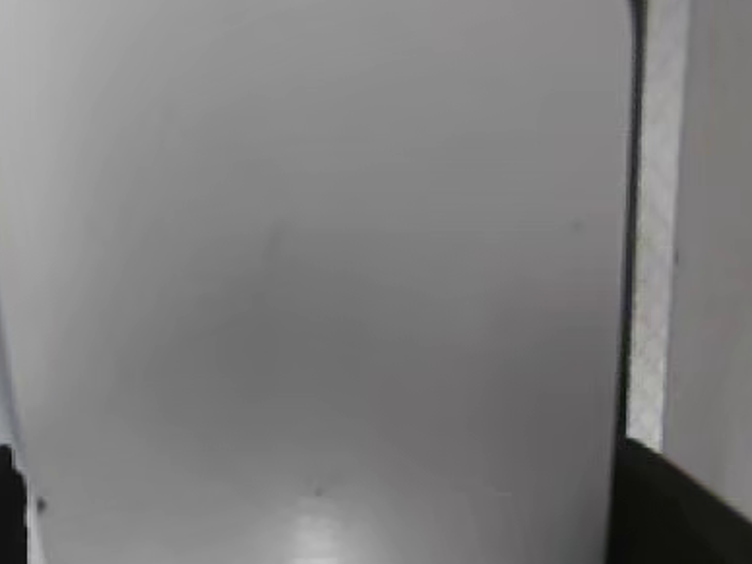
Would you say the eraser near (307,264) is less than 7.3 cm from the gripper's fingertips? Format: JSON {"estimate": true}
